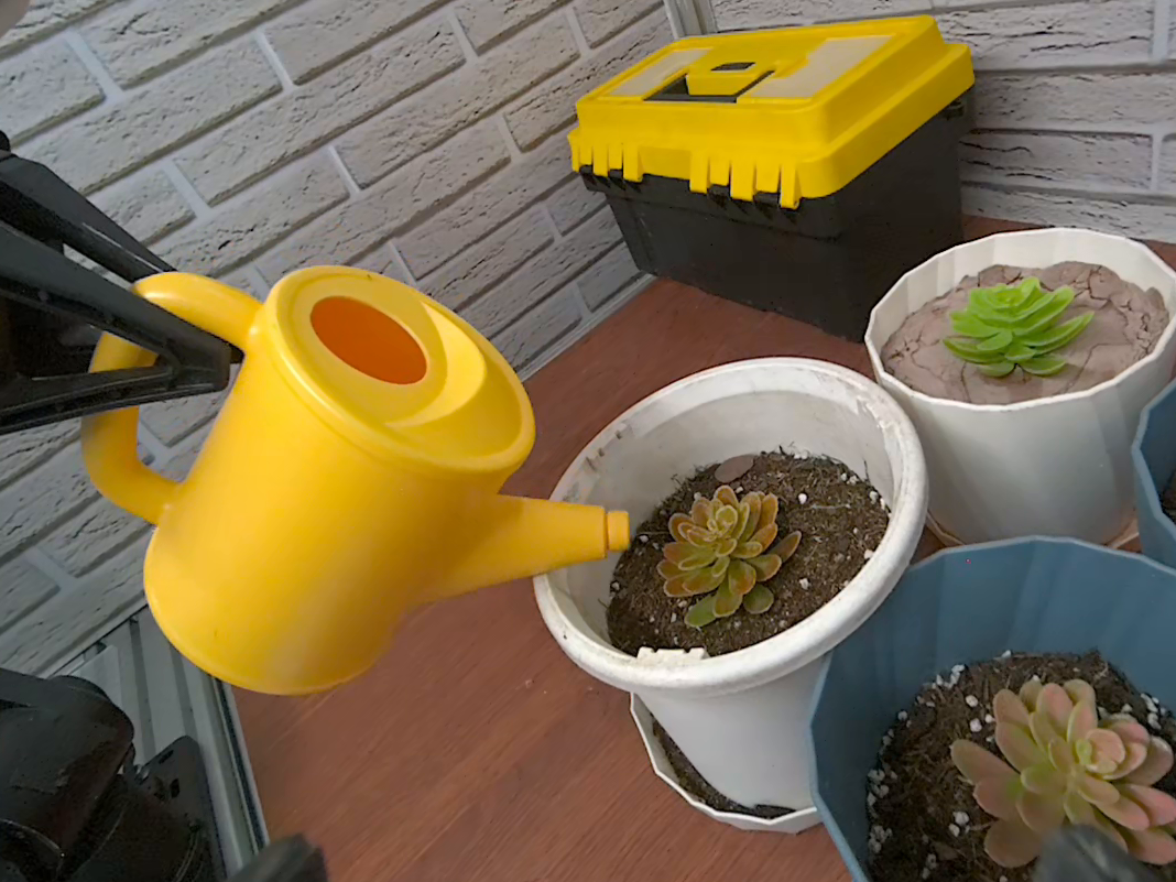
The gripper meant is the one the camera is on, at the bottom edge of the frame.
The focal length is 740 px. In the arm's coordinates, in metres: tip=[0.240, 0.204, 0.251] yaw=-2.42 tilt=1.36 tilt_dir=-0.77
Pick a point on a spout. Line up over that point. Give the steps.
Spout: pixel (548, 537)
Going straight down, the gripper lands: below the picture
Error right in the picture: about -0.087 m
Error up in the picture: about 0.157 m
Picture right, in the arm's axes = (cos(yaw), sin(yaw)) = (cos(-2.42), sin(-2.42)) = (-0.751, -0.661)
Picture up, in the arm's axes = (-sin(yaw), cos(yaw)) = (0.661, -0.751)
Move = error right * picture right + error up * picture up = -0.087 * (-0.751, -0.661) + 0.157 * (0.661, -0.751) = (0.169, -0.060) m
Target = tip + move = (0.240, 0.204) + (0.169, -0.060) = (0.409, 0.144) m
Distance to move = sqrt(0.169^2 + (-0.060)^2) = 0.179 m
Lined up before the move (within 0.02 m)? 0.179 >= 0.02, so no
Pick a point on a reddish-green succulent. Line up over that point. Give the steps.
Reddish-green succulent: pixel (725, 552)
Going straight down, the gripper lands: below the picture
Error right in the picture: about -0.035 m
Error up in the picture: about 0.183 m
Picture right, in the arm's axes = (cos(yaw), sin(yaw)) = (cos(-2.42), sin(-2.42)) = (-0.751, -0.661)
Picture up, in the arm's axes = (-sin(yaw), cos(yaw)) = (0.661, -0.751)
Move = error right * picture right + error up * picture up = -0.035 * (-0.751, -0.661) + 0.183 * (0.661, -0.751) = (0.147, -0.114) m
Target = tip + move = (0.240, 0.204) + (0.147, -0.114) = (0.387, 0.090) m
Distance to move = sqrt(0.147^2 + (-0.114)^2) = 0.186 m
Lined up before the move (within 0.02 m)? 0.186 >= 0.02, so no
